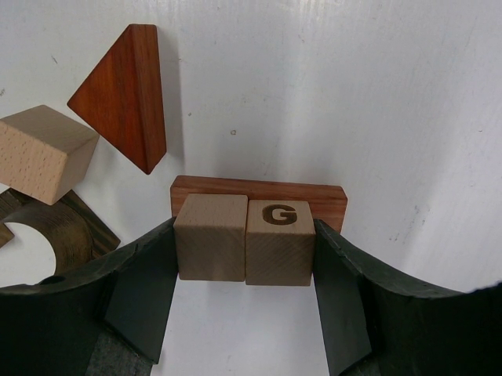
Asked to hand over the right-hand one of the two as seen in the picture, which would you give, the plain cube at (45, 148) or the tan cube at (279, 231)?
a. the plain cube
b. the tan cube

b.

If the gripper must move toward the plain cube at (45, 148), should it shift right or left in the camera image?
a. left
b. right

a.

